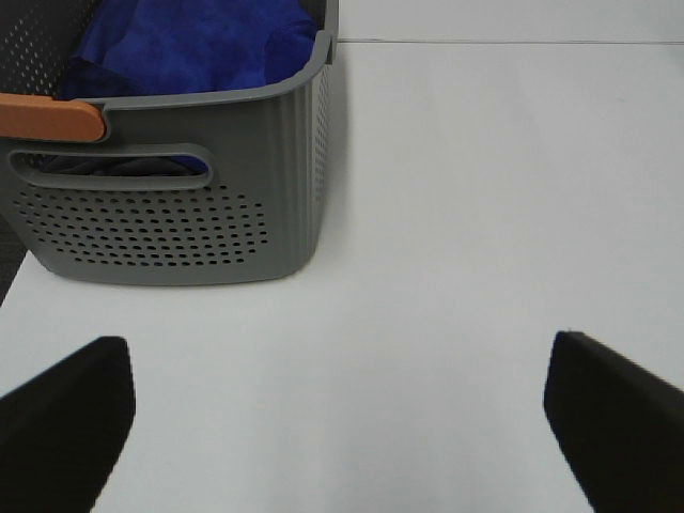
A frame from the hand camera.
would the gripper's fingertips end up beyond the orange handle located at (48, 117) after going 8 cm forward? (yes/no) no
Would the gripper be moving toward the orange handle located at (48, 117) if it traveled left? (yes/no) yes
From the grey perforated basket located at (172, 224), is the gripper toward the left or right edge of the image? right
